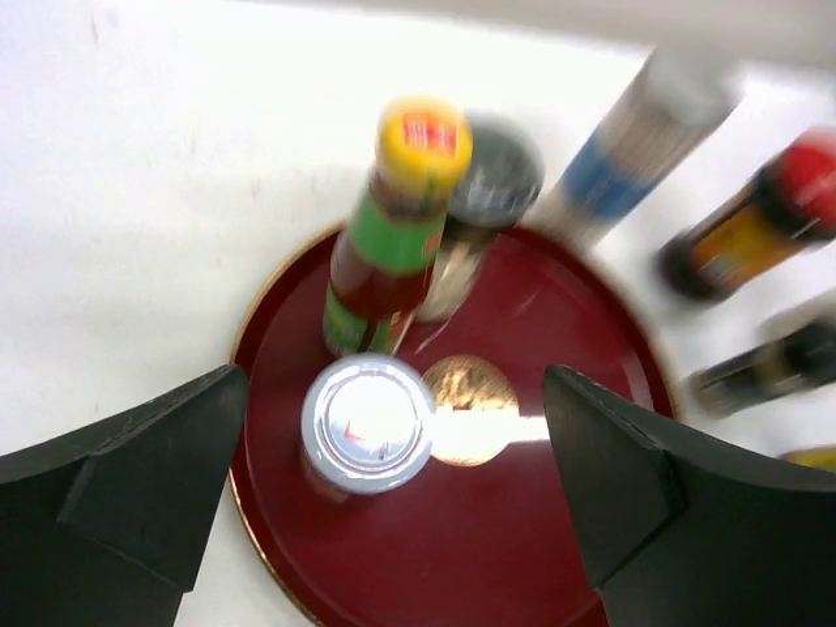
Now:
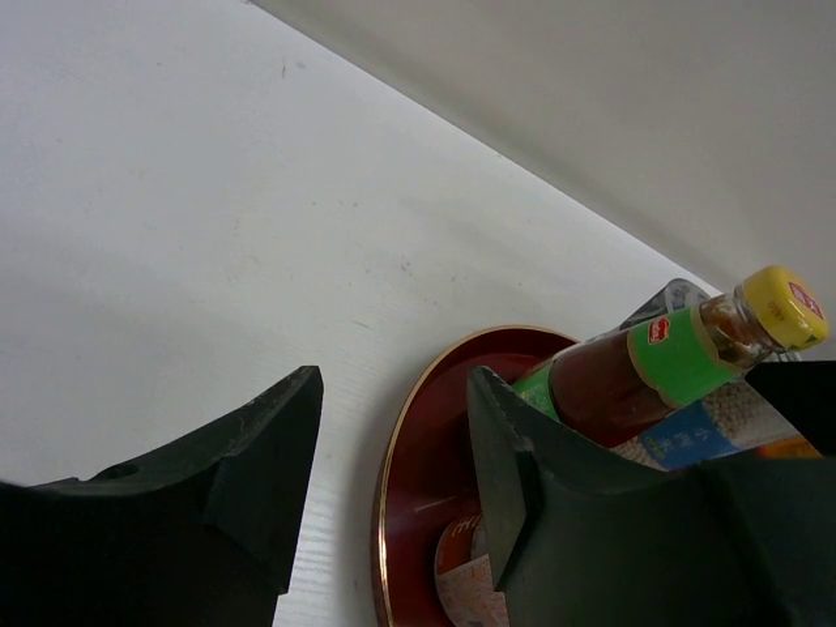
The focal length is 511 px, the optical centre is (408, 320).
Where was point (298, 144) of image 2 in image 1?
[121, 109]
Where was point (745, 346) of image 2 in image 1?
[401, 208]
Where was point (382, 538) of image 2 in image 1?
hidden
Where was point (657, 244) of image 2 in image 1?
[595, 46]
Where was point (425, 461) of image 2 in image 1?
[286, 370]
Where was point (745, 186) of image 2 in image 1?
out of view
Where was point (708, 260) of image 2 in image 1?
[664, 40]
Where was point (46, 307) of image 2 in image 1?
out of view
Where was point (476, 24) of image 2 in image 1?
out of view
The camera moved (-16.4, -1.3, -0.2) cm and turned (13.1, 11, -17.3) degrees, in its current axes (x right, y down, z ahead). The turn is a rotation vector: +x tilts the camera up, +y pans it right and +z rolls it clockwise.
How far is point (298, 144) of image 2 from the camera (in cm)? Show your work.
Same point in image 1: (121, 109)
Lens distortion: small
Corrected for the turn = (121, 109) rotated by (-13.1, -11, 17.3) degrees = (75, 127)
Shift in x = 75 − 298 = -223 px
Pixels from centre = 75 − 408 = -333 px
Depth = (focal length × move right − pixels from centre × move ahead) / shift = (511 × (-16.4) − (-333) × (-0.2)) / (-223) = (-8380.4 − 66.6) / (-223) = -8447 / (-223) = 37.9 cm
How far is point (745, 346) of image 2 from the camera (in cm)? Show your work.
Same point in image 1: (401, 208)
Lens distortion: small
Corrected for the turn = (401, 208) rotated by (-13.1, -11, 17.3) degrees = (320, 313)
Shift in x = 320 − 745 = -425 px
Pixels from centre = 320 − 408 = -88 px
Depth = (focal length × move right − pixels from centre × move ahead) / shift = (511 × (-16.4) − (-88) × (-0.2)) / (-425) = (-8380.4 − 17.6) / (-425) = -8398 / (-425) = 19.8 cm
